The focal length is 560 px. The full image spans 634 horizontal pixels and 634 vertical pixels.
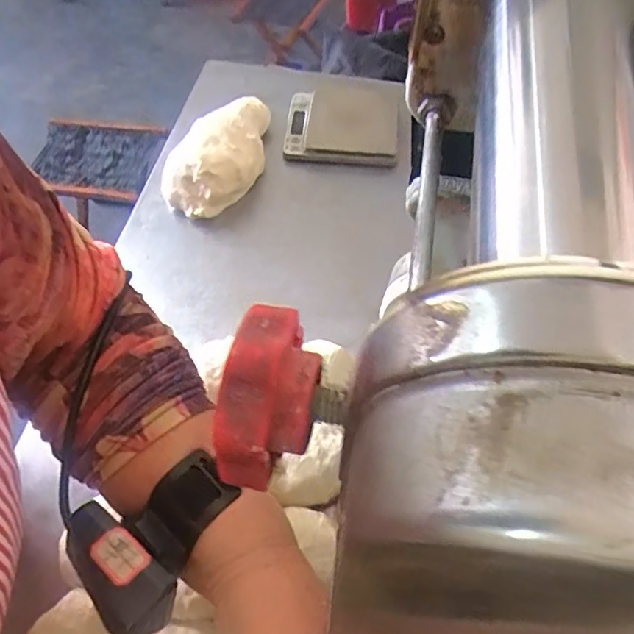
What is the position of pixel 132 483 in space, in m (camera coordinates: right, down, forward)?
(-0.099, 0.089, 0.302)

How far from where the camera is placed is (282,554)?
0.277m

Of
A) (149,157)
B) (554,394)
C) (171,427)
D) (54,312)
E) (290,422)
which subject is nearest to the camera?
(554,394)

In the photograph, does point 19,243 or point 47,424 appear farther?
point 47,424

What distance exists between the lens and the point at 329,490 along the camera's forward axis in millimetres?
415

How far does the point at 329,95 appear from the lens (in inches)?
26.54

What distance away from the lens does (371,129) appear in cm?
62.1

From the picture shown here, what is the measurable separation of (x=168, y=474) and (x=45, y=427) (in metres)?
0.085

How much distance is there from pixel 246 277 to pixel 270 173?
15.5cm

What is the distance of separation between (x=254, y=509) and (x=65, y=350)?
13.4 cm

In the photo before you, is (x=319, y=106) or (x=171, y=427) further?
(x=319, y=106)

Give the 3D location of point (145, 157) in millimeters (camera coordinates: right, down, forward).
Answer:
(-403, -375, 1327)

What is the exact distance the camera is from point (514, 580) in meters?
0.100

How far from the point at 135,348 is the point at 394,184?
1.260ft

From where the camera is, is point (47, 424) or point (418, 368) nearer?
point (418, 368)

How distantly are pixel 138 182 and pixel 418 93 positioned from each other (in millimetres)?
1152

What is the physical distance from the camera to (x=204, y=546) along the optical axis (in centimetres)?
28.3

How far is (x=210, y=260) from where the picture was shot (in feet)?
1.804

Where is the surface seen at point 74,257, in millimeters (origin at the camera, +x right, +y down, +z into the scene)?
(-129, -32, 300)

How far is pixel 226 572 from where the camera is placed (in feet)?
0.898

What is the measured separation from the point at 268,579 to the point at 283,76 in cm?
60.9

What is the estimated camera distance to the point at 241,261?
1.789ft

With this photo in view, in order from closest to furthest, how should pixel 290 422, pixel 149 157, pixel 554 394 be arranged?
pixel 554 394 < pixel 290 422 < pixel 149 157
